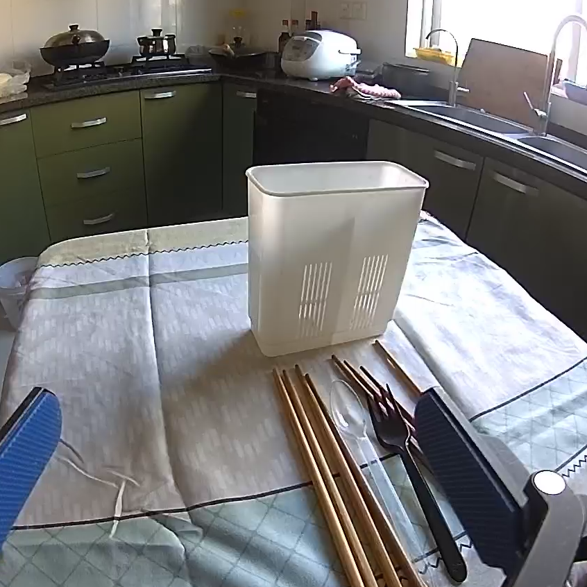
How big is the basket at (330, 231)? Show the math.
Actual size ≈ 16.2 cm
Edges: (337, 162), (339, 343)
Size in pixels = √((339 − 337)² + (343 − 162)²) = 181 px
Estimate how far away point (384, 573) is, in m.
0.203
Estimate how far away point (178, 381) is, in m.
0.351
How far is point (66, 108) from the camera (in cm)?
150.8
